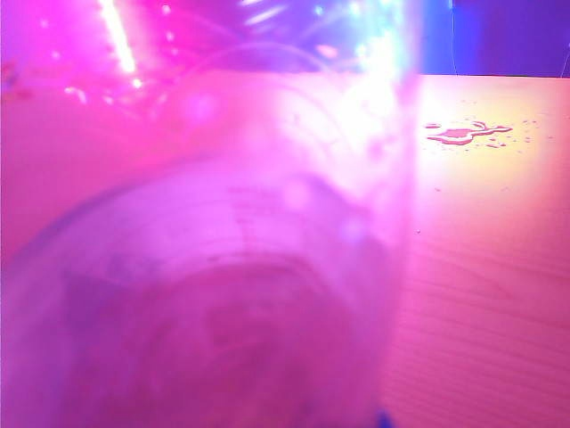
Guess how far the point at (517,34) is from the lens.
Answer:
about 1.423 m
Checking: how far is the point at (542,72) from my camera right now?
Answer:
about 1.443 m
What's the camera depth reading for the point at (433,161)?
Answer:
about 0.339 m
